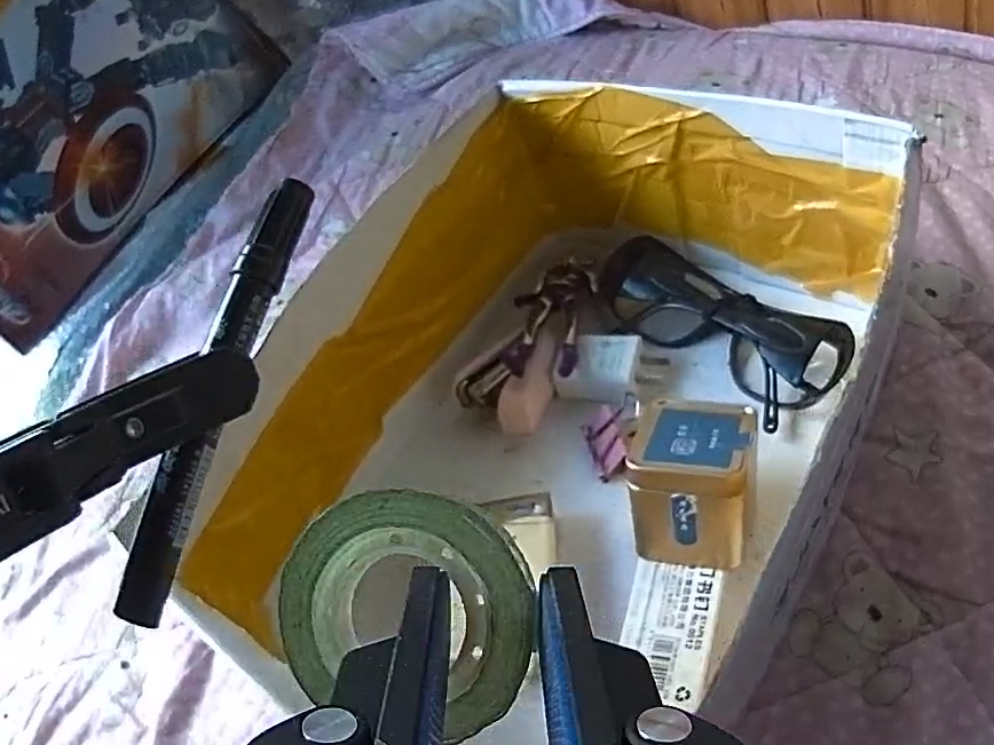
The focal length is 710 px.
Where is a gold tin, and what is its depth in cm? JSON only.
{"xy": [687, 450], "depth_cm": 26.4}
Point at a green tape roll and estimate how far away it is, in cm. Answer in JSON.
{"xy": [369, 528], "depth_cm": 13.0}
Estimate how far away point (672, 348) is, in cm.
36.7
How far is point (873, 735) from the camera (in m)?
0.22
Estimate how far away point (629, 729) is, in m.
0.08
